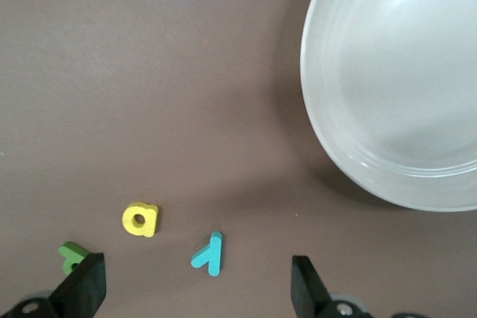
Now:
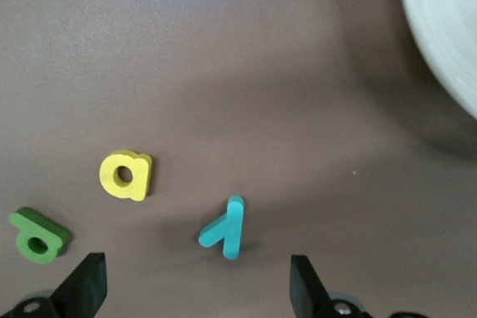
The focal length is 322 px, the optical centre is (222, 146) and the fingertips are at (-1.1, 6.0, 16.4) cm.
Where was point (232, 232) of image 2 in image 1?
[214, 256]
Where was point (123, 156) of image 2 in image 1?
[139, 208]
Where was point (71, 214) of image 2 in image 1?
[101, 246]
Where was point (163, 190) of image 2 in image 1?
[166, 229]
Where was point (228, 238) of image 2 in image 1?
[212, 261]
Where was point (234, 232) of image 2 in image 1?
[216, 256]
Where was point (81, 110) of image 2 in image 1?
[110, 176]
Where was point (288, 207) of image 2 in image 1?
[252, 238]
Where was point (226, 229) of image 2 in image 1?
[210, 255]
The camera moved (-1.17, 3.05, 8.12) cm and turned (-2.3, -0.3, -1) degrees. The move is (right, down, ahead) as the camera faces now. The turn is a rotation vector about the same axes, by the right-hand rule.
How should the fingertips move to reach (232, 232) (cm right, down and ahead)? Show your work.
Match in image 1: (214, 256)
Lens distortion: small
Without the rotation = (214, 256) rotated by (2.3, 0.3, 1) degrees = (214, 242)
Disparity in x = 214 - 232 = -18 px
Pixels from centre = 214 - 222 = -8 px
Depth = (focal length × move right - pixels from centre × move ahead) / disparity = (322 × (-1.17) - (-8) × 8.12) / (-18) = (-376.74 - (-64.96)) / (-18) = -311.78 / (-18) = 17.3 cm
Right of the camera = (x - centre x) × depth / focal length = (232 - 222) × 17.3 / 322 = 0.5 cm
Down from the camera = (y - centre y) × depth / focal length = (232 - 146) × 17.3 / 322 = 4.6 cm
From the fingertips = (right, down, depth) - fingertips = (0.5, 4.6, 17.3) - (-1.1, 6.0, 16.4) = (1.6, -1.4, 0.9) cm
Would the fingertips close on that exact spot? maybe
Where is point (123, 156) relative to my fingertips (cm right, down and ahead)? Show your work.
Match in image 1: (139, 208)
Lens distortion: small
Without the rotation = (139, 208) rotated by (2.3, 0.3, 1) degrees = (140, 193)
Disparity in y = 193 - 156 = 37 px
Pixels from centre = 193 - 146 = 47 px
Depth = (focal length × move down - pixels from centre × move ahead) / disparity = (322 × 3.05 - 47 × 8.12) / 37 = (982.1 - 381.64) / 37 = 600.46 / 37 = 16.2 cm
Right of the camera = (x - centre x) × depth / focal length = (123 - 222) × 16.2 / 322 = -5.0 cm
Down from the camera = (y - centre y) × depth / focal length = (156 - 146) × 16.2 / 322 = 0.5 cm
From the fingertips = (right, down, depth) - fingertips = (-5.0, 0.5, 16.2) - (-1.1, 6.0, 16.4) = (-3.9, -5.5, -0.2) cm
Would the fingertips close on that exact spot? no
